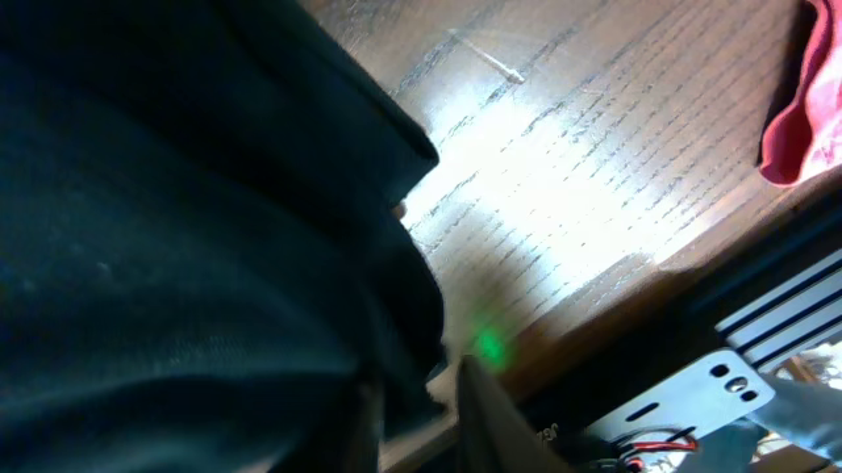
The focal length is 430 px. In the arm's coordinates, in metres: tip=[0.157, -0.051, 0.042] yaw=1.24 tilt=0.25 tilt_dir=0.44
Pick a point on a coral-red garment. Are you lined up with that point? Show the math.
Coral-red garment: pixel (803, 137)
Where the gripper would land: (389, 252)
Offset right in the image: about 0.131 m
Offset up in the image: about 0.032 m
Image right, in the arm's axes = (cos(yaw), sin(yaw)) = (cos(1.24), sin(1.24)) = (0.325, 0.946)
Image up, in the arm's axes = (-sin(yaw), cos(yaw)) = (-0.946, 0.325)
Move = offset right * image right + offset up * image up = 0.131 * (0.325, 0.946) + 0.032 * (-0.946, 0.325) = (0.012, 0.134) m
Target = tip + move = (0.157, -0.051) + (0.012, 0.134) = (0.169, 0.083) m
Length of the move = sqrt(0.012^2 + 0.134^2) = 0.135 m
Lined up (within 0.02 m)? 0.135 >= 0.02, so no
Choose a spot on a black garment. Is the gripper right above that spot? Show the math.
Black garment: pixel (253, 237)
Where the gripper would land: (389, 252)
Offset right in the image: about -0.038 m
Offset up in the image: about 0.015 m
Image right, in the arm's axes = (cos(yaw), sin(yaw)) = (cos(1.24), sin(1.24)) = (0.325, 0.946)
Image up, in the arm's axes = (-sin(yaw), cos(yaw)) = (-0.946, 0.325)
Move = offset right * image right + offset up * image up = -0.038 * (0.325, 0.946) + 0.015 * (-0.946, 0.325) = (-0.027, -0.031) m
Target = tip + move = (0.157, -0.051) + (-0.027, -0.031) = (0.130, -0.082) m
Length of the move = sqrt((-0.027)^2 + (-0.031)^2) = 0.041 m
Lined up (within 0.02 m)? 0.041 >= 0.02, so no
